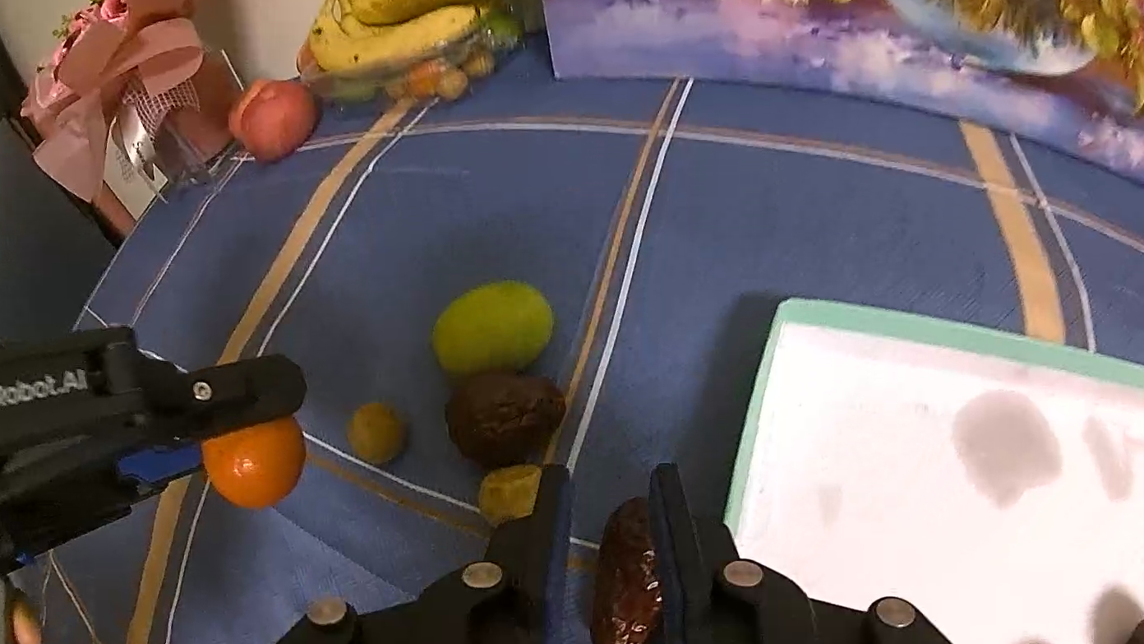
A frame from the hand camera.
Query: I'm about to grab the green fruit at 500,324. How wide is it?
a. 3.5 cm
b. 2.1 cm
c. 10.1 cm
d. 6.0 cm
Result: a
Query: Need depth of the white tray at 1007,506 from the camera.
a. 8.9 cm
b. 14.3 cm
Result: b
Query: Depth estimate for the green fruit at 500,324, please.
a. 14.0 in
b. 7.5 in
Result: b
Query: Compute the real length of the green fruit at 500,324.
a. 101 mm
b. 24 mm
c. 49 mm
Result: c
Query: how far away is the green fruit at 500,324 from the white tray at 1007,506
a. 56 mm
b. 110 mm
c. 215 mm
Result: c
